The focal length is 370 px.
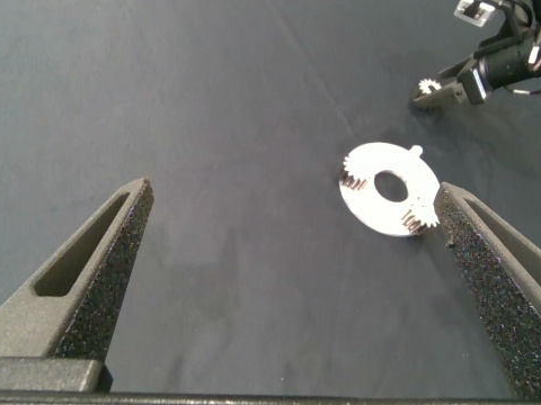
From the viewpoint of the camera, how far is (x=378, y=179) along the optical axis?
1.616 feet

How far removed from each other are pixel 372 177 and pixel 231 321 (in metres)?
0.256

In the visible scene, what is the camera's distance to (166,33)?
56.4 cm

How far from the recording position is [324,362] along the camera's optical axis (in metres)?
0.366

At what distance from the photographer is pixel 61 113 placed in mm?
458

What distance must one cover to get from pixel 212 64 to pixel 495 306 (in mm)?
529

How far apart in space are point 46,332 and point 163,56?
541mm

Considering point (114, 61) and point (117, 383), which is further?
point (114, 61)

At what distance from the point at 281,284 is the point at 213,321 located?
0.082m

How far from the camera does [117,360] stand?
1.103 ft

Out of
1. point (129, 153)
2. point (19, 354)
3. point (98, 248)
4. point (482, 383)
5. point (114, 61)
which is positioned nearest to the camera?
point (19, 354)

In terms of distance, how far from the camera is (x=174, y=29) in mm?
571

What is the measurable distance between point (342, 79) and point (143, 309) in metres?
0.442

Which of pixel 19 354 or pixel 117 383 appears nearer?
pixel 19 354

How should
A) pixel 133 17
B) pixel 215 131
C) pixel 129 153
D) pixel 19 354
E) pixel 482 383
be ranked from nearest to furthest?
1. pixel 19 354
2. pixel 482 383
3. pixel 129 153
4. pixel 215 131
5. pixel 133 17

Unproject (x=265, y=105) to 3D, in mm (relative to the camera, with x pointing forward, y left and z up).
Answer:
(524, 7, 140)

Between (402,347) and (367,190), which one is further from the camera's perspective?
(367,190)

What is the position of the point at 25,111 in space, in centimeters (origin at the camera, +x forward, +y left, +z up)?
(45.0, 30.8, 11.4)

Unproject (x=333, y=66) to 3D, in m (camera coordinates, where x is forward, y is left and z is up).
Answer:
(0.589, -0.100, 0.219)

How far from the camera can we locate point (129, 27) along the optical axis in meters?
0.557

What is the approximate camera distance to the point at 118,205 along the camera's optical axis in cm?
10.8

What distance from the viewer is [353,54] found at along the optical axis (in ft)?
2.009

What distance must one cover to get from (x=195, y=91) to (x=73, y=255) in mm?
462
